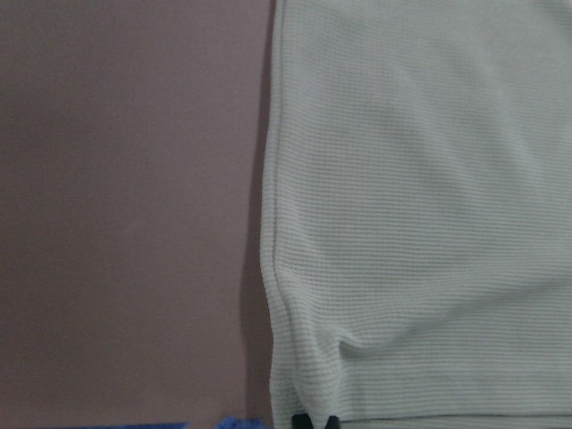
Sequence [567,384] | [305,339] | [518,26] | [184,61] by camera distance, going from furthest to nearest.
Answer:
[518,26] → [567,384] → [184,61] → [305,339]

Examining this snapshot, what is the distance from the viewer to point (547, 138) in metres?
0.213

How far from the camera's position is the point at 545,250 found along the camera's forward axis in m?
0.201

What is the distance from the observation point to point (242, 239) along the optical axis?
17.1 centimetres

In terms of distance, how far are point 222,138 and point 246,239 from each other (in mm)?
44

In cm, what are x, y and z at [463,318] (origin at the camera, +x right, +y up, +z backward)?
(8.0, -4.6, -18.7)

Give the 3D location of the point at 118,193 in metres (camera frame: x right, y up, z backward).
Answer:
(-0.066, 0.009, -0.162)

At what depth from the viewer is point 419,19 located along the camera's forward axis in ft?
0.671

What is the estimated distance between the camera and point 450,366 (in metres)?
0.182

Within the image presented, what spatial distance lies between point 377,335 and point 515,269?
3.03 inches

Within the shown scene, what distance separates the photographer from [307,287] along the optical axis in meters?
0.170

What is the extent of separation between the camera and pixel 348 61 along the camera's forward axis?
193 mm

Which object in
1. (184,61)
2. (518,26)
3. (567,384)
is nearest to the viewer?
(184,61)

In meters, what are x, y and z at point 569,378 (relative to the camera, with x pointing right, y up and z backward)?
(0.135, -0.077, -0.197)

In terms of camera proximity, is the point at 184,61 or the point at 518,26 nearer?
the point at 184,61

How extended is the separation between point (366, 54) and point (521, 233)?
0.373 feet

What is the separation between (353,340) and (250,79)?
0.118m

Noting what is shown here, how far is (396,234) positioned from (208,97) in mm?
101

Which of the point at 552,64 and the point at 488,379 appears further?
the point at 552,64

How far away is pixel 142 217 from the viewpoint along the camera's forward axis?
16.3 cm

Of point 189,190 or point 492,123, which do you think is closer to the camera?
point 189,190

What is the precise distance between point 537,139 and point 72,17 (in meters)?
0.223

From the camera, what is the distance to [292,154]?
0.179 m
